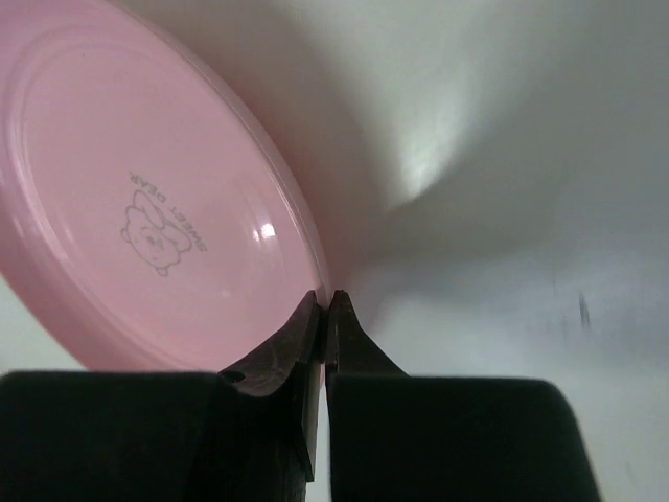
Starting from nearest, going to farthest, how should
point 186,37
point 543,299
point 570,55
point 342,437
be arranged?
point 342,437 → point 570,55 → point 543,299 → point 186,37

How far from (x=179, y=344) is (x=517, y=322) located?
166 millimetres

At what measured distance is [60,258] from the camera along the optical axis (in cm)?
21.6

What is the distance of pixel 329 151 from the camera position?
0.14m

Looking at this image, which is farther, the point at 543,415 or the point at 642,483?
the point at 642,483

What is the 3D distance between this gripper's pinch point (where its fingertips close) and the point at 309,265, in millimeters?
16

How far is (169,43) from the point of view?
5.14 inches

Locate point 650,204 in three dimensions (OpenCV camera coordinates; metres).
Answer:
(0.075, -0.011, 0.100)

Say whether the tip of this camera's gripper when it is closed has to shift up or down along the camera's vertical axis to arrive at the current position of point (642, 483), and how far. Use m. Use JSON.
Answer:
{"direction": "down", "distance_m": 0.061}

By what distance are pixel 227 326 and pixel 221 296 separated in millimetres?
17

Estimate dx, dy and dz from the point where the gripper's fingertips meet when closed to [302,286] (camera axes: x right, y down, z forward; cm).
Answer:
(-1.0, -0.5, 0.5)

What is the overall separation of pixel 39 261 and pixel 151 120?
0.12 meters

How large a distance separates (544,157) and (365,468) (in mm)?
100

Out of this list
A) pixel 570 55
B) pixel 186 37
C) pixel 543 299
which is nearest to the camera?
pixel 570 55

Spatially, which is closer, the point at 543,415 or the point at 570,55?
the point at 543,415

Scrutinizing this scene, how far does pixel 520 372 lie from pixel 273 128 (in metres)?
0.12

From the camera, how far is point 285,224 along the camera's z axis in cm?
14.4

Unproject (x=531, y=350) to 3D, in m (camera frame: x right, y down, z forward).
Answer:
(0.062, 0.034, 0.136)

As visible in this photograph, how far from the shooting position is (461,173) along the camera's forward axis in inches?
4.73

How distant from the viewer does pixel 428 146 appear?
121 millimetres

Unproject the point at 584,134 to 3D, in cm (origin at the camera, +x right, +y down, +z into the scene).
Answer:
(5.9, -2.8, 9.9)

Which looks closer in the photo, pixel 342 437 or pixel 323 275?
pixel 342 437

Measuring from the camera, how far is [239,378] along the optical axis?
0.234ft

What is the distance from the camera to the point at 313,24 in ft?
0.40

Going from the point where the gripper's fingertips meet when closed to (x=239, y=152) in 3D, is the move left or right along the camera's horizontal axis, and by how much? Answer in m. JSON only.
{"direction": "left", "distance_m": 0.030}

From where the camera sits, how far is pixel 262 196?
0.474 feet

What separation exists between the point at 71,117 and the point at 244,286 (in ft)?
0.33
